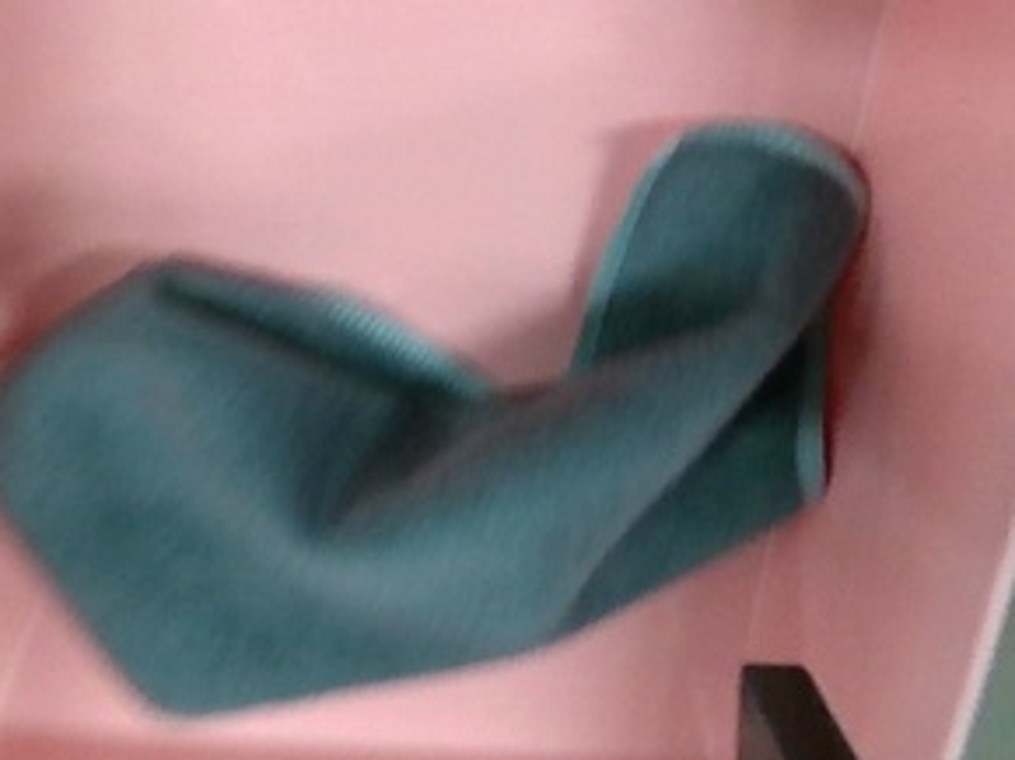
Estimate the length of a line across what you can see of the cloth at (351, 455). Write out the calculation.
Actual size: about 21.2 cm
Opposite edges: (17, 537), (823, 340)
Size in pixels = sqrt((823 - 17)^2 + (537 - 340)^2) = 830 px
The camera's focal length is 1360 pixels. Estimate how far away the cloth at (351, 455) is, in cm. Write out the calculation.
Distance from the camera = focal length * actual size / size in pixels = 1360 * 21.2 / 830 = 34.7 cm
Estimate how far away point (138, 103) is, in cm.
32.0
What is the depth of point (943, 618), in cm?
27.5
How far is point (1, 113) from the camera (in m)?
0.32
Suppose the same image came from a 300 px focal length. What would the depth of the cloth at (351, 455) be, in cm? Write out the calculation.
Distance from the camera = focal length * actual size / size in pixels = 300 * 21.2 / 830 = 7.7 cm
